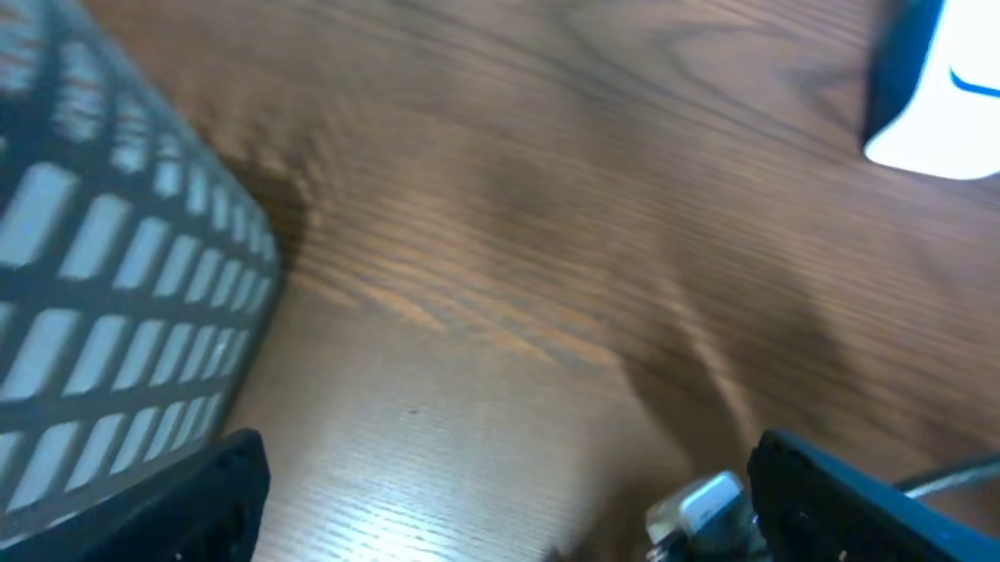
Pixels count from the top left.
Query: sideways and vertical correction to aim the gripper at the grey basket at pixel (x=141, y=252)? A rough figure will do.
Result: About 0.12 metres to the left and 0.01 metres up.
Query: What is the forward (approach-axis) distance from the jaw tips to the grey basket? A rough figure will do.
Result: Around 0.08 metres to go.
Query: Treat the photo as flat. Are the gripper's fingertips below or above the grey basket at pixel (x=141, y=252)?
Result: The gripper's fingertips appear below the grey basket at pixel (x=141, y=252) in the photo.
